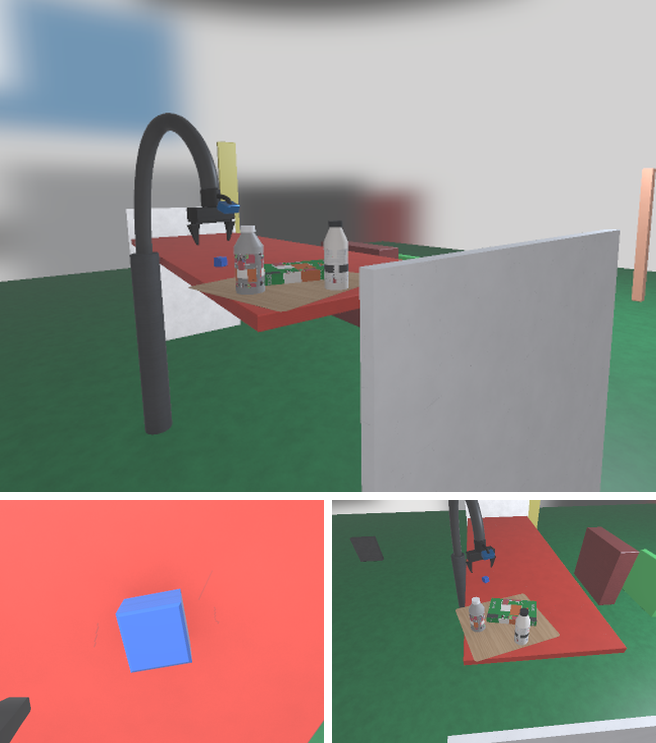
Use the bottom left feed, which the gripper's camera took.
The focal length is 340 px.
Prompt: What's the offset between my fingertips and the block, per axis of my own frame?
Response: 1.7 cm to the left, then 0.8 cm up, then 4.4 cm forward.

